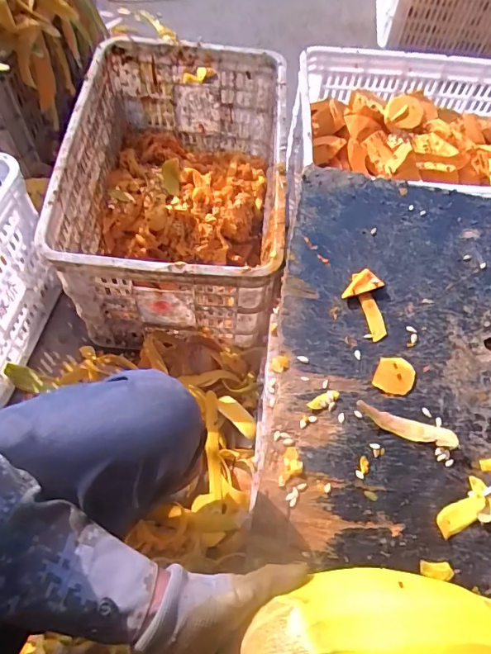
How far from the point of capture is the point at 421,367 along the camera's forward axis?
1.976 feet

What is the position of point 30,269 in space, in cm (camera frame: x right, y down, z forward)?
(-39.9, -10.6, 85.8)

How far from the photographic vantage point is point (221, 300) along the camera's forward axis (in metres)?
0.736

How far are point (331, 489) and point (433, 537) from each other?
0.389 feet

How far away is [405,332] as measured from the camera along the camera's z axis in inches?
24.54

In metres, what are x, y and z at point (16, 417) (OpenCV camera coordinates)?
(-0.201, 0.080, 0.408)

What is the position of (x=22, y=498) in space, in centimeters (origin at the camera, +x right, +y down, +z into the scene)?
(-17.2, 13.3, 35.9)

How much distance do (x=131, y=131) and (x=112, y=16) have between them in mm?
525

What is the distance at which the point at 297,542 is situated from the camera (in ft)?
1.637

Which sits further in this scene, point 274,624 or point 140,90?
point 140,90

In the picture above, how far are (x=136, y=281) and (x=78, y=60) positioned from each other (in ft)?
2.471

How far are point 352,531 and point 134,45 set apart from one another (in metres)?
0.949

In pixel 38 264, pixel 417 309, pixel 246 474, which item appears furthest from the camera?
pixel 38 264

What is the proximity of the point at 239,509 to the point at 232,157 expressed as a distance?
74.1 centimetres

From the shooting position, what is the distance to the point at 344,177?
2.419ft

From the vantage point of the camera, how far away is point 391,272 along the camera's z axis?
673 millimetres

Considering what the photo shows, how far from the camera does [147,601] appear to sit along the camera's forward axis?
37.5 cm

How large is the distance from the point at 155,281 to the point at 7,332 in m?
0.330

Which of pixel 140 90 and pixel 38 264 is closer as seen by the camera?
pixel 38 264

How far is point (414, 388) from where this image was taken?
0.584 metres

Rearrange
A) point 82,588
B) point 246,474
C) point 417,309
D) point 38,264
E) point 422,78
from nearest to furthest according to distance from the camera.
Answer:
point 82,588 → point 417,309 → point 246,474 → point 38,264 → point 422,78

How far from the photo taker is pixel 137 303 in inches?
30.20

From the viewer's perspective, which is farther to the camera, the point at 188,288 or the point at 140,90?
the point at 140,90
